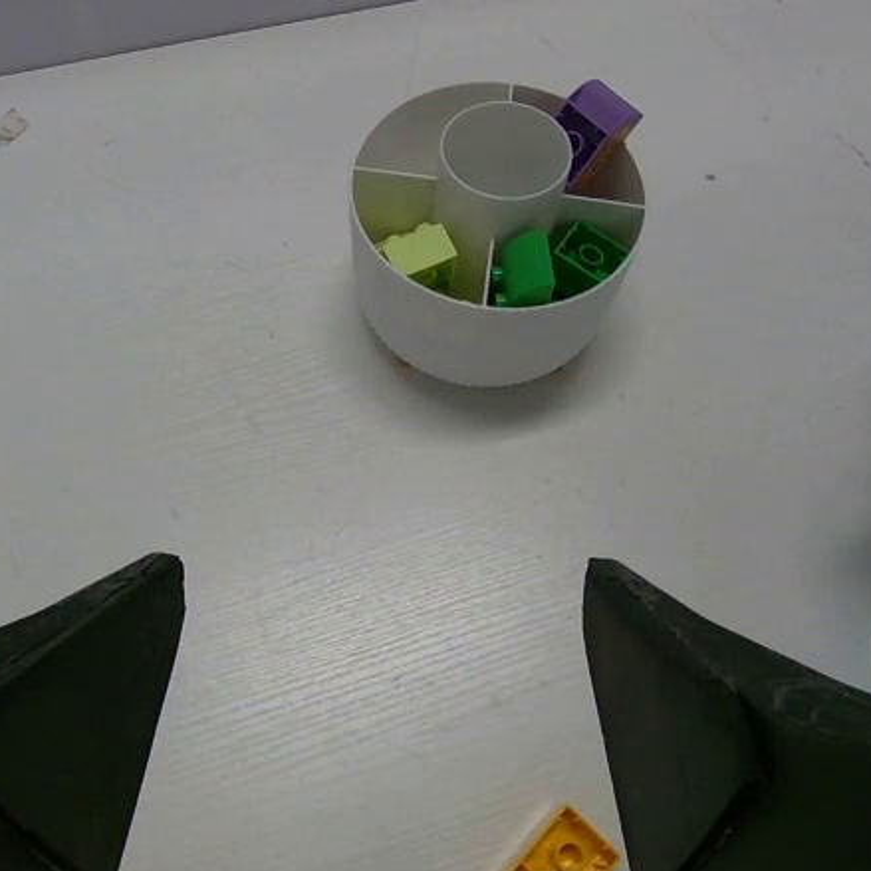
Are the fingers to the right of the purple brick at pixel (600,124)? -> no
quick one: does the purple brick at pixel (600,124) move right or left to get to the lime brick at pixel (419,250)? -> left
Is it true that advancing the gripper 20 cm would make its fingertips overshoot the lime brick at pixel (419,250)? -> no
